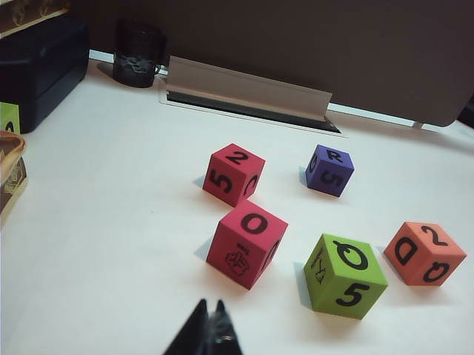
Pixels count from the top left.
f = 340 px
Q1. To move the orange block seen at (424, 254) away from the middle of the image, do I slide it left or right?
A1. Right

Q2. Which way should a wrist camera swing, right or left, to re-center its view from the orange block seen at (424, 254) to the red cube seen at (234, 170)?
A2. Left

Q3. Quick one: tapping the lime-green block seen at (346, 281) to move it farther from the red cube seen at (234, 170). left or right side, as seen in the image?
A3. Left

